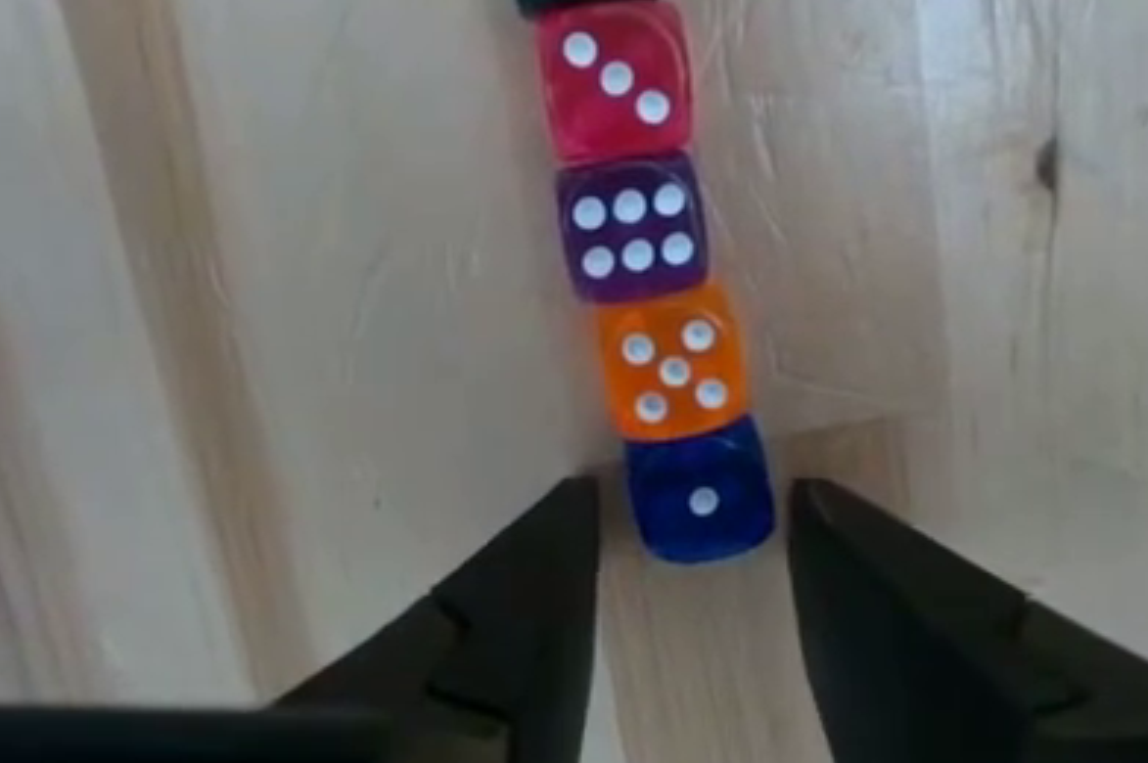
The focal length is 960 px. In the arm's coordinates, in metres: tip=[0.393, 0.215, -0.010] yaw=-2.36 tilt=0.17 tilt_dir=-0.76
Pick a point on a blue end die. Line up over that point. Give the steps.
Blue end die: pixel (697, 494)
Spot straight below the gripper: (707, 519)
Offset right in the picture ~ -0.001 m
Offset up in the picture ~ 0.007 m
Picture right, in the arm's axes = (cos(yaw), sin(yaw)) = (cos(-2.36), sin(-2.36)) = (-0.710, -0.704)
Picture up, in the arm's axes = (-sin(yaw), cos(yaw)) = (0.704, -0.710)
Move = offset right * picture right + offset up * picture up = -0.001 * (-0.710, -0.704) + 0.007 * (0.704, -0.710) = (0.006, -0.004) m
Target = tip + move = (0.393, 0.215) + (0.006, -0.004) = (0.399, 0.211) m
Distance to move = sqrt(0.006**2 + (-0.004)**2) = 0.007 m
Lined up before moving (within 0.02 m)? 0.007 < 0.02, so yes
